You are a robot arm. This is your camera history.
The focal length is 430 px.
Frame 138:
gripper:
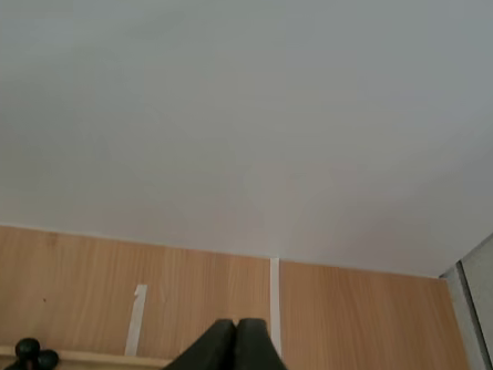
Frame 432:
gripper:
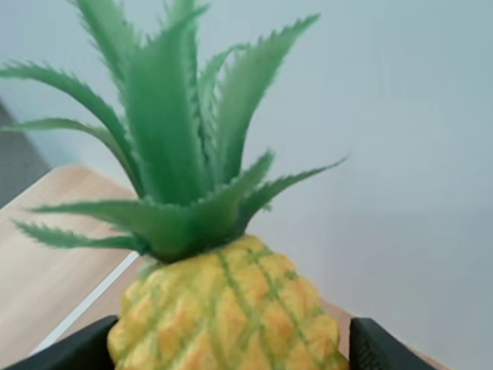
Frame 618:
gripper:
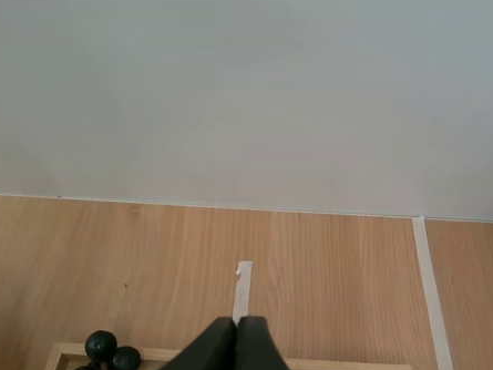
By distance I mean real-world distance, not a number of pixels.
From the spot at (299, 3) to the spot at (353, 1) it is 3.2 centimetres.
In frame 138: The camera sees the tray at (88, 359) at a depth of 43.2 centimetres.
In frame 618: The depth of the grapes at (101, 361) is 29.4 centimetres.
